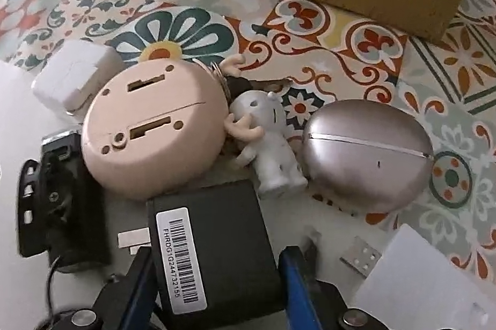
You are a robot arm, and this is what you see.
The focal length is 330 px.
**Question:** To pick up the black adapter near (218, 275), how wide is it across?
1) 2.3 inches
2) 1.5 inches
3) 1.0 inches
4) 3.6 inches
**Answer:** 2

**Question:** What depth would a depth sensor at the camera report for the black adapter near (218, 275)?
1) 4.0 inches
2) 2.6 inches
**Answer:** 1

